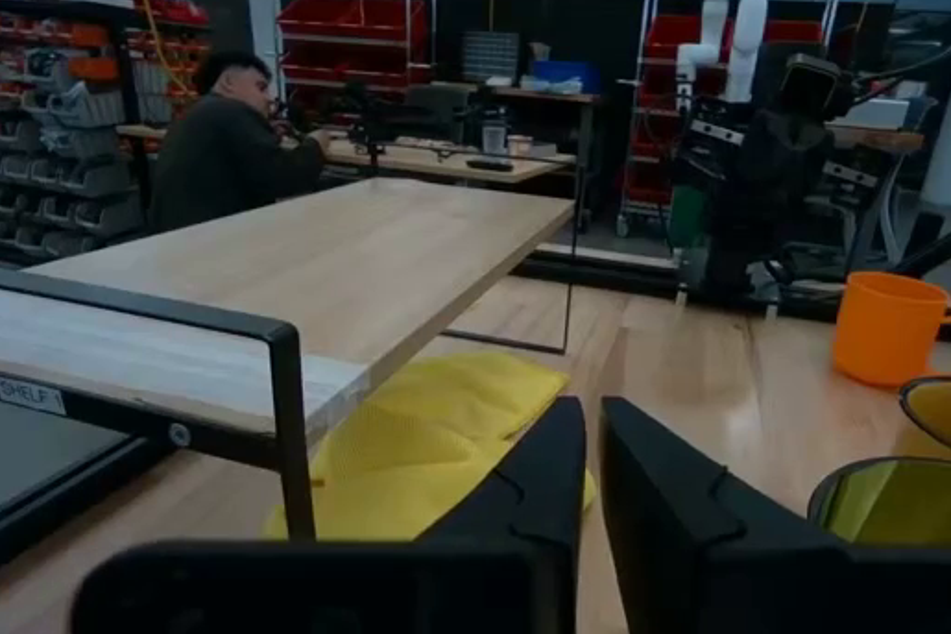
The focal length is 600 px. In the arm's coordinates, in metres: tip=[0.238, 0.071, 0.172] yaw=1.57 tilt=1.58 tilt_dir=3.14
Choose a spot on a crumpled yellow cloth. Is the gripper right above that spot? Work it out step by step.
Crumpled yellow cloth: pixel (431, 440)
Where the gripper would land: (580, 608)
Error right in the image ~ -0.067 m
Error up in the image ~ 0.202 m
Image right, in the arm's axes = (cos(yaw), sin(yaw)) = (cos(1.57), sin(1.57)) = (0.001, 1.000)
Image up, in the arm's axes = (-sin(yaw), cos(yaw)) = (-1.000, 0.001)
Move = error right * image right + error up * image up = -0.067 * (0.001, 1.000) + 0.202 * (-1.000, 0.001) = (-0.202, -0.067) m
New position = tip + move = (0.238, 0.071) + (-0.202, -0.067) = (0.036, 0.004) m
Distance to move = sqrt((-0.202)**2 + (-0.067)**2) = 0.213 m
Lined up (within 0.02 m)? 0.213 >= 0.02, so no
